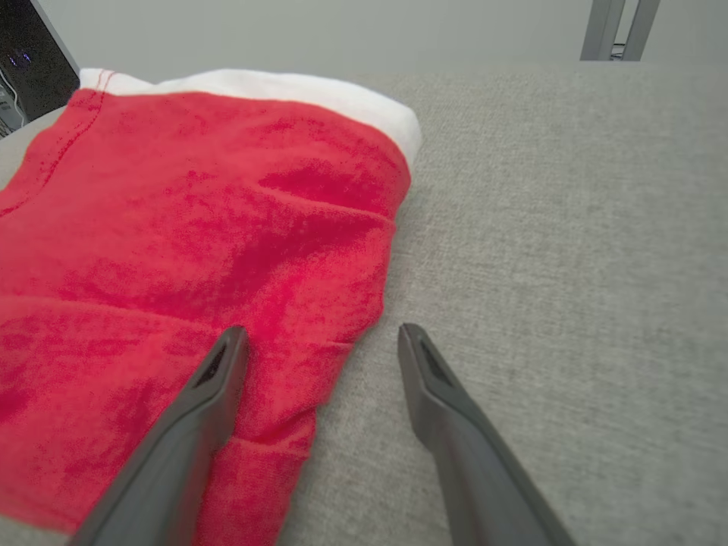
Prompt: please estimate depth for pixel (646, 399)
a: 10.3 centimeters
b: 5.7 centimeters
Response: a

Prompt: Which one is closer up, pixel (440, 406) or pixel (656, 369)?
a: pixel (656, 369)
b: pixel (440, 406)
Response: b

Prompt: Does pixel (647, 459) sit beyond the 20 centimeters mark from the camera?
a: Yes
b: No
Response: b

Prompt: Depth reading at pixel (225, 387)?
a: 11.5 centimeters
b: 8.0 centimeters
Response: b

Prompt: Quick one: depth of pixel (340, 263)?
a: 20.1 centimeters
b: 11.6 centimeters
c: 34.7 centimeters
Response: b

